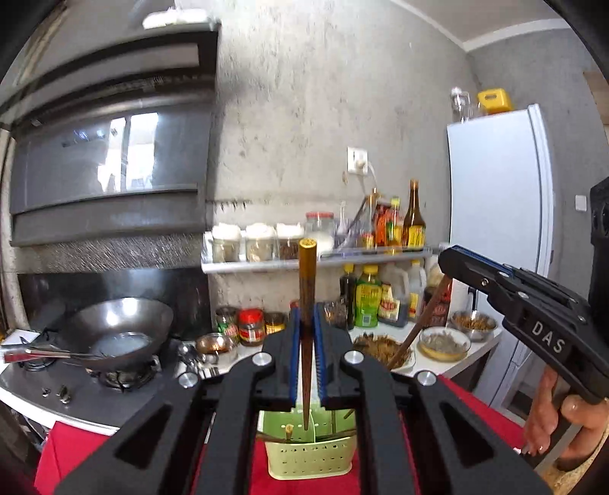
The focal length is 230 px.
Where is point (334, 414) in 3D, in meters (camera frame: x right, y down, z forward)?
(0.050, 0.255, 0.317)

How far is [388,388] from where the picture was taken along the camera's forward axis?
0.061 metres

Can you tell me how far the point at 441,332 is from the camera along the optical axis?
2.231 ft

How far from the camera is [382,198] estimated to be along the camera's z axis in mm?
801

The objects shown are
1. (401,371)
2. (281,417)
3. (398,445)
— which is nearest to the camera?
(398,445)

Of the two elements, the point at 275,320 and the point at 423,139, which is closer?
the point at 275,320

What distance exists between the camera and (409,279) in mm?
865

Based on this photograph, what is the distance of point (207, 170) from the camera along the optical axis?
0.590 meters

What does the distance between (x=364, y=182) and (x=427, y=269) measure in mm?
421

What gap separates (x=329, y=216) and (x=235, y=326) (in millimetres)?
446

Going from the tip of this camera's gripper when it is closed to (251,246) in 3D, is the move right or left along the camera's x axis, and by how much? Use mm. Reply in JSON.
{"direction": "left", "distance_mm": 143}

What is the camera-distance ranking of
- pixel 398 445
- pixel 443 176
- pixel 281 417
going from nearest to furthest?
pixel 398 445 < pixel 281 417 < pixel 443 176

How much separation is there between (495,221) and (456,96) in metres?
0.740

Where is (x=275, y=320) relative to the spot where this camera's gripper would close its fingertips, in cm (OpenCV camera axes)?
(-9.4, 17.5, 61.5)

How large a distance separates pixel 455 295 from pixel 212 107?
42.17 inches

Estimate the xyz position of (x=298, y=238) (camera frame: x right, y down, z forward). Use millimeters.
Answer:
(-15, -52, 667)

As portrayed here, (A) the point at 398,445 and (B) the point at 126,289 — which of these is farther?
(B) the point at 126,289

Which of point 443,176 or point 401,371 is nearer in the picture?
point 401,371

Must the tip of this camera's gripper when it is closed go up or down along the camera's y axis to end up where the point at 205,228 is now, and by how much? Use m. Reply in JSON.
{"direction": "up", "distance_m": 0.116}

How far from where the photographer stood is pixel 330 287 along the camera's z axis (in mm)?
836

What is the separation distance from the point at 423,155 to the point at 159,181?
104.2cm

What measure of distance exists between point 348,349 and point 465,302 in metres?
0.996

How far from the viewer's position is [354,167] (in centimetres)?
79.5

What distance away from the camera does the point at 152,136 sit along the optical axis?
506 millimetres

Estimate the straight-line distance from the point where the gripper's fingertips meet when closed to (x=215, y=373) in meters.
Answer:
0.560

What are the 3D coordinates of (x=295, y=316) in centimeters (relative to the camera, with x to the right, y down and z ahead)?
(-0.4, 2.8, 10.8)

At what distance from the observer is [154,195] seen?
56.7cm
